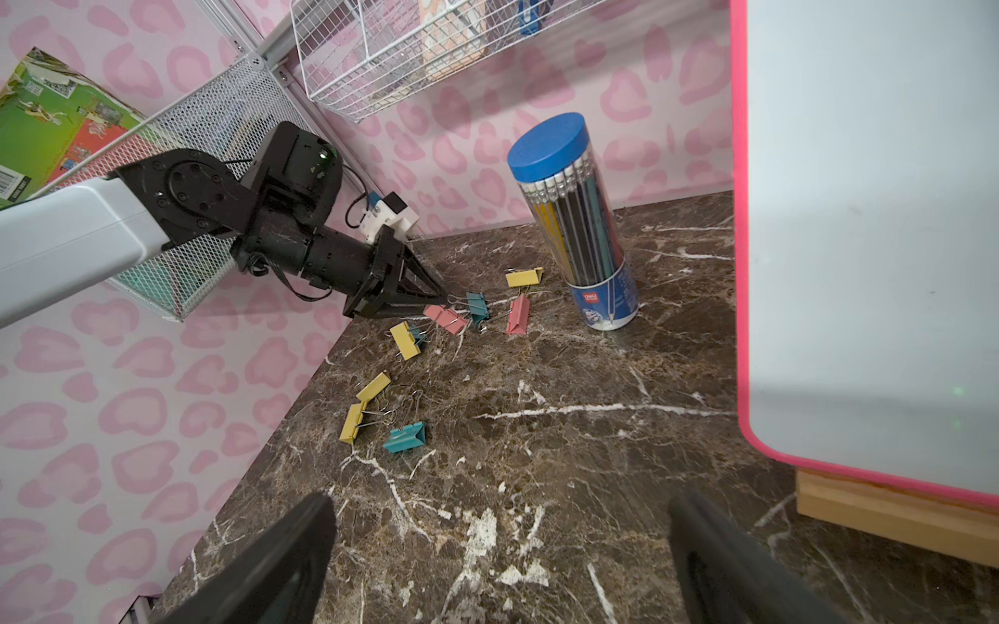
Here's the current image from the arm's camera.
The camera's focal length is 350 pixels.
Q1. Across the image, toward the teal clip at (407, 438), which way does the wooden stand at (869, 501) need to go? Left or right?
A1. left

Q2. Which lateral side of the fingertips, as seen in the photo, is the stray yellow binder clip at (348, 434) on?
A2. left

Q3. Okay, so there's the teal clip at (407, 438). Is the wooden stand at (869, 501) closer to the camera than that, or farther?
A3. closer

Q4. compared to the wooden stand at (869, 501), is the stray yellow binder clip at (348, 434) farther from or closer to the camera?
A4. farther

